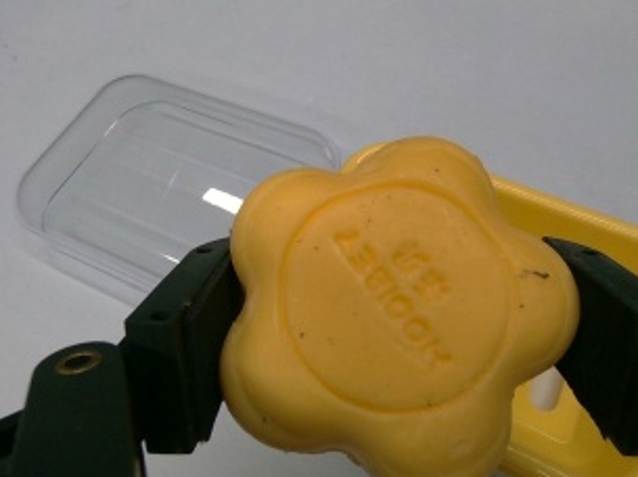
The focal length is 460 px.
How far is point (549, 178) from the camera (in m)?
0.210
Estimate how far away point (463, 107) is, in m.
0.230
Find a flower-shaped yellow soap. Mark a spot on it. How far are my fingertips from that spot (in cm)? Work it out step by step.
Where the fingertips would meet: at (386, 277), depth: about 11.2 cm
Flower-shaped yellow soap: at (408, 314), depth: about 6.7 cm
Ahead = object depth - fingertip depth = 6.7 - 11.2 = -4.5 cm
Right of the fingertips: about 0.0 cm
Down from the fingertips: about 0.3 cm
Distance = sqrt(ahead^2 + right^2 + down^2) = sqrt((-4.5)^2 + 0.0^2 + 0.3^2) = 4.5 cm
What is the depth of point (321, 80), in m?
0.244
